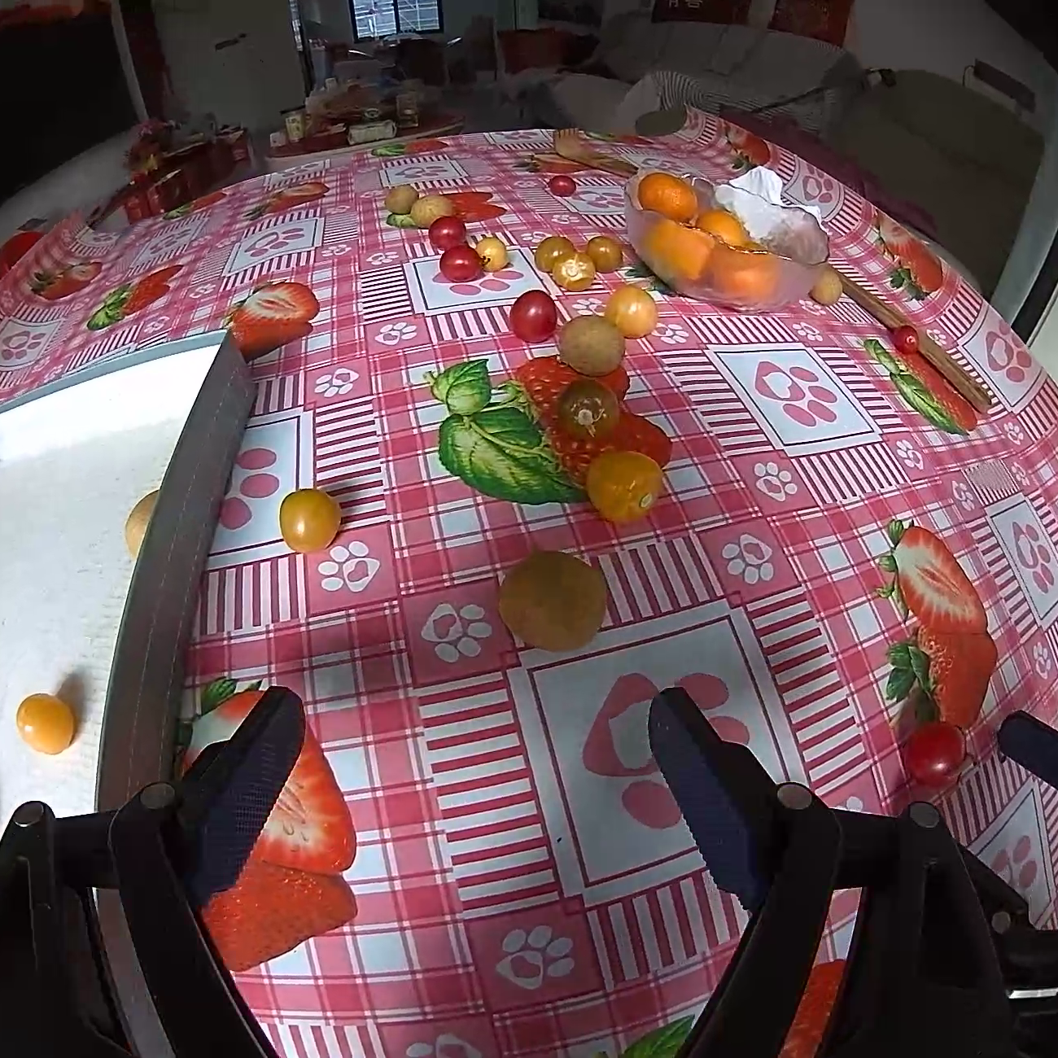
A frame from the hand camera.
From what you can see, is the tan round fruit at pixel <549, 596> too wide to fit between fingers opened to 6.9 centimetres?
no
Judging by the image, which way, down or up, should the red tomato at pixel <531, 317> go to reach the small orange tomato at pixel <626, 483>?
down
From the tan round fruit at pixel <549, 596>, in which camera directions and by how much does the small orange tomato at pixel <626, 483> lie? Left/right, up/down, forward/back please. Report lengths in cm. A rough figure will do.
right: 3 centimetres, then up: 3 centimetres, then forward: 2 centimetres
Assess: is the small orange tomato at pixel <626, 483> too wide for a finger spread of 5 centimetres?
no
